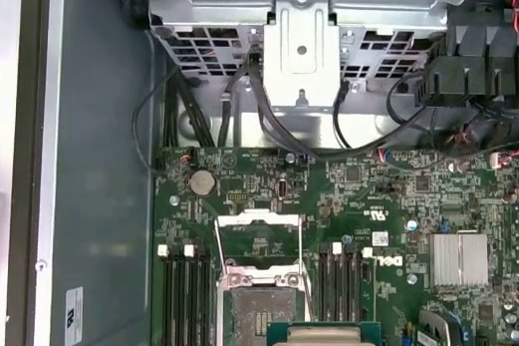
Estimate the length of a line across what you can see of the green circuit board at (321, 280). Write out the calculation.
Physical size ≈ 30.0 cm
Endpoints: (152, 280), (518, 280)
Apparent size = 518 − 152 = 366 px
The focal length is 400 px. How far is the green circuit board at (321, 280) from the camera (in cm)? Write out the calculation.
Distance = focal length × physical size / apparent size = 400 × 30.0 / 366 = 32.8 cm
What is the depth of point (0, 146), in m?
0.340
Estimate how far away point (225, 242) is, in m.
0.322
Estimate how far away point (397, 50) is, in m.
0.287
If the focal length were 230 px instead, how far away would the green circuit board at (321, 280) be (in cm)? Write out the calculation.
Distance = focal length × physical size / apparent size = 230 × 30.0 / 366 = 18.9 cm
